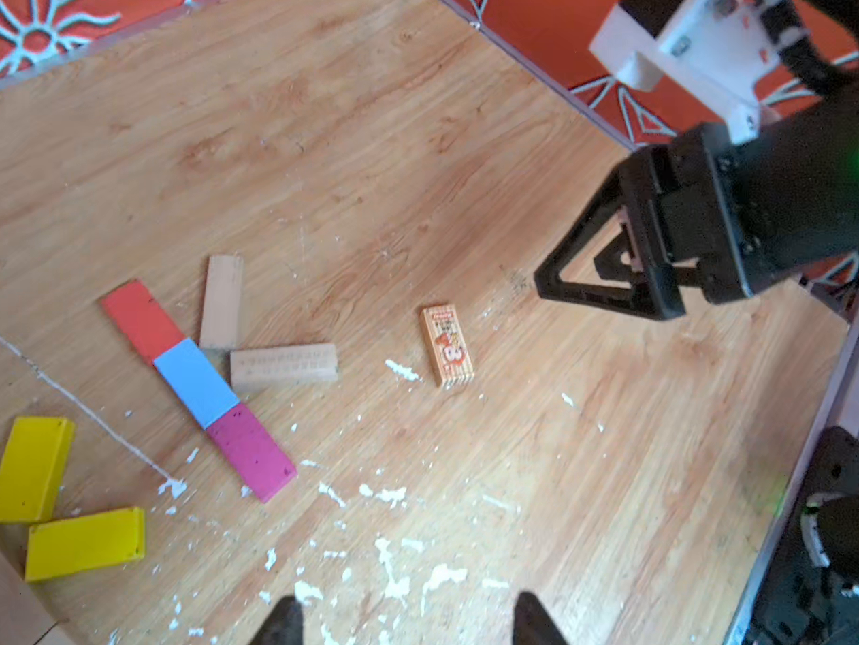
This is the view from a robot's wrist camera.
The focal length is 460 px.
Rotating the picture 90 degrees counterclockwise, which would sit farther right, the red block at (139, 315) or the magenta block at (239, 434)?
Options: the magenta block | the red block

the magenta block

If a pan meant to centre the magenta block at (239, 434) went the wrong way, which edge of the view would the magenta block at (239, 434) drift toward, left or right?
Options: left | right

left

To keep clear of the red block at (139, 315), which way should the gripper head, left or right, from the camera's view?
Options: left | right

right

